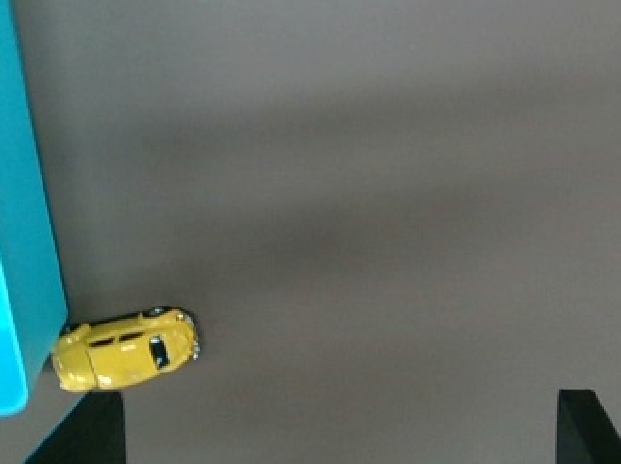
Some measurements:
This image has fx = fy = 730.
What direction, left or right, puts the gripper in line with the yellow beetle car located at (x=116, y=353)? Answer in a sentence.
The lateral correction needed for the yellow beetle car located at (x=116, y=353) is to the left.

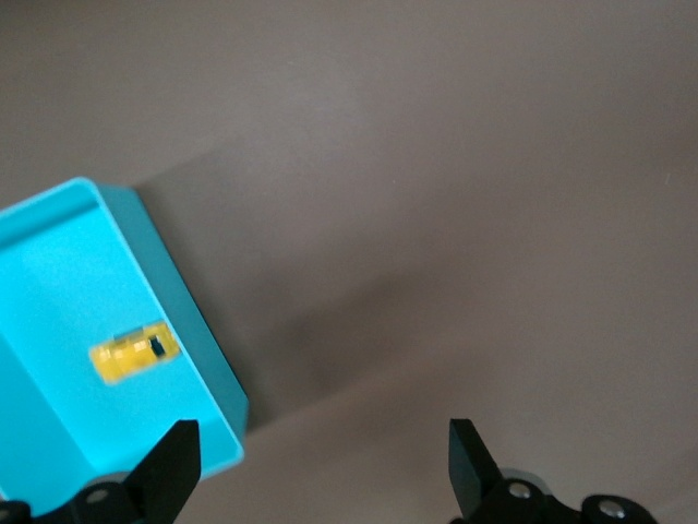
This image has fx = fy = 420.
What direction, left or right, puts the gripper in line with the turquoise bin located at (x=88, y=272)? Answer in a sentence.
The lateral correction needed for the turquoise bin located at (x=88, y=272) is to the left.

